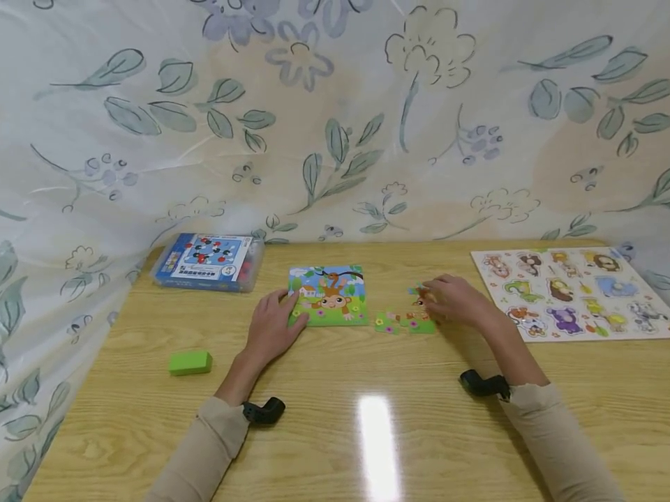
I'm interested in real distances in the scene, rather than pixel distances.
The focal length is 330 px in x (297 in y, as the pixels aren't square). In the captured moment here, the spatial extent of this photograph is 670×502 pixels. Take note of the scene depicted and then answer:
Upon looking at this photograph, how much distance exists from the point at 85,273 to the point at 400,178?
1.832ft

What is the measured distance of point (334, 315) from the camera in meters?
0.600

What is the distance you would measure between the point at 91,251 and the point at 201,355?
0.244 m

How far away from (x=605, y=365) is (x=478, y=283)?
0.751 ft

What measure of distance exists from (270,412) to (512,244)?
622 millimetres

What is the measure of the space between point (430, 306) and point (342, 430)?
265 millimetres

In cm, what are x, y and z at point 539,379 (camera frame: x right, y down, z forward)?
(26.0, 18.3, 43.1)

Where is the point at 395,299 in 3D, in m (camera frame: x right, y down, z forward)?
(0.114, 0.101, 0.624)

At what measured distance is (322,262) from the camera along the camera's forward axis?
69.9 cm

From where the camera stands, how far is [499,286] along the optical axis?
25.40 inches

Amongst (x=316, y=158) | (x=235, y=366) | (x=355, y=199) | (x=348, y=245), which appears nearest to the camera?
(x=235, y=366)

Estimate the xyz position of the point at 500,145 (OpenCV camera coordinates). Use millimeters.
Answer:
(275, -195, 560)

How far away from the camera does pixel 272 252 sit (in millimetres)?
725

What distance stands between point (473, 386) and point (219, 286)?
47.1 centimetres

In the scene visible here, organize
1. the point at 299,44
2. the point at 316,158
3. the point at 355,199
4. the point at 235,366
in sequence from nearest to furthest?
the point at 299,44 < the point at 235,366 < the point at 316,158 < the point at 355,199

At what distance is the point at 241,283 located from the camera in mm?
620

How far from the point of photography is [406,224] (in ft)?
2.289

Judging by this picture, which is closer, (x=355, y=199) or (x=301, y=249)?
(x=355, y=199)

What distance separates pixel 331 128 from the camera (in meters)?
0.506

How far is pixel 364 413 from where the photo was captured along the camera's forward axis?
0.483m

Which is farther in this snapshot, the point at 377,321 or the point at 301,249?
the point at 301,249

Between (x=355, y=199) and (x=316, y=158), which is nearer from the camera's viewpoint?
(x=316, y=158)

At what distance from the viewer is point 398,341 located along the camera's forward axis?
56.4 centimetres
